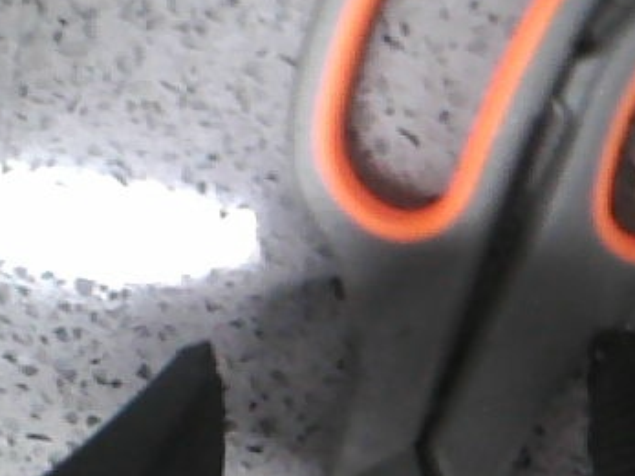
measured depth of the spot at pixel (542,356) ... 122 mm
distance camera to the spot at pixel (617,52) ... 112 mm
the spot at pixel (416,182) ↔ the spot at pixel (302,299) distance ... 25 mm
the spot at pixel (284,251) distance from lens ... 135 mm
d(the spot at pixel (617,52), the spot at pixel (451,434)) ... 57 mm
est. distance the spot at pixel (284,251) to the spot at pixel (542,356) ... 41 mm
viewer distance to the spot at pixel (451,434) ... 127 mm
